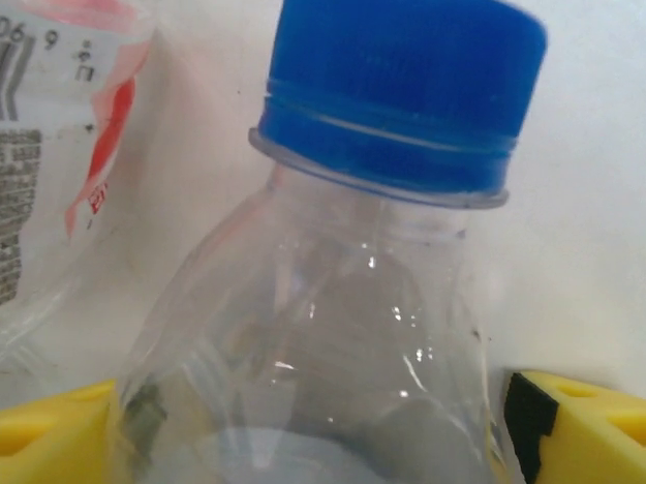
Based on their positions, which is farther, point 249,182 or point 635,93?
point 249,182

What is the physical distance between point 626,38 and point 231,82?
0.226 ft

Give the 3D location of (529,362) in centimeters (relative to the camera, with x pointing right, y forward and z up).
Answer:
(4.4, 8.6, -2.6)

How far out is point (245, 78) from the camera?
80mm

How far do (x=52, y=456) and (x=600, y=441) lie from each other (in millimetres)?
84

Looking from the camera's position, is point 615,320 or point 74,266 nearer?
point 615,320

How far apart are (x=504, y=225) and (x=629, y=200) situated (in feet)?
0.069

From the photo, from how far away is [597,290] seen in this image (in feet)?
0.257

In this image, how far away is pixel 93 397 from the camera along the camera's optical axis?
0.079m

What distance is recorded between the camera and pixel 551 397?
7.6 centimetres

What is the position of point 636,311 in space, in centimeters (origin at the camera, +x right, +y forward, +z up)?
(6.1, 7.8, -1.4)

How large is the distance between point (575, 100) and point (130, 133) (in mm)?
89

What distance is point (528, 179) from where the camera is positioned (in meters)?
0.075

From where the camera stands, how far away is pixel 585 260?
77 millimetres

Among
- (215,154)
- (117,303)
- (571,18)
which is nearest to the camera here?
(571,18)

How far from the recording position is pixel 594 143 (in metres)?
0.070

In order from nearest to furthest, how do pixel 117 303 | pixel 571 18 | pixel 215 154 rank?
pixel 571 18 < pixel 215 154 < pixel 117 303

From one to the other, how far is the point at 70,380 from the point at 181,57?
101 millimetres

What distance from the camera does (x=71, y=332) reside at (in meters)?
0.116

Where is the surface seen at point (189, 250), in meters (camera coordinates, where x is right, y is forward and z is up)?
(-0.032, 0.097, -0.002)

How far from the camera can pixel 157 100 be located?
0.086m
